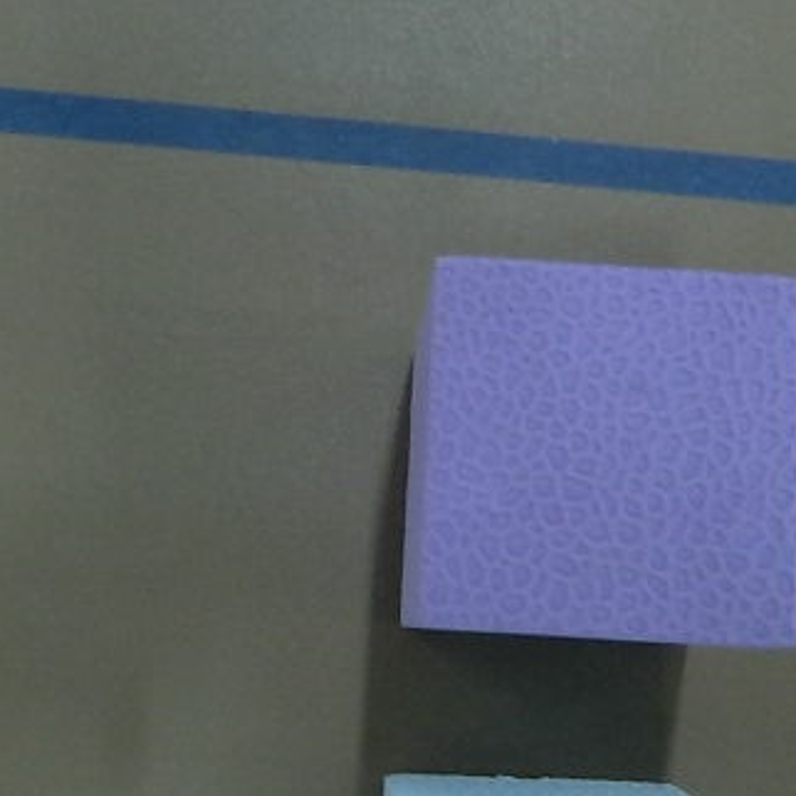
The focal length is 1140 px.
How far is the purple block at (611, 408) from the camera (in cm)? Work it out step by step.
Actual size ≈ 6.0 cm
Opposite edges: (599, 637), (620, 267)
Size in pixels = √((620 − 599)² + (637 − 267)²) = 371 px
Depth = focal length × actual size / size in pixels = 1140 × 6.0 / 371 = 18.4 cm
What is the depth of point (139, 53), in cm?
25.5
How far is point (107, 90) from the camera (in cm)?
25.4
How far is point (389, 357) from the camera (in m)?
0.247
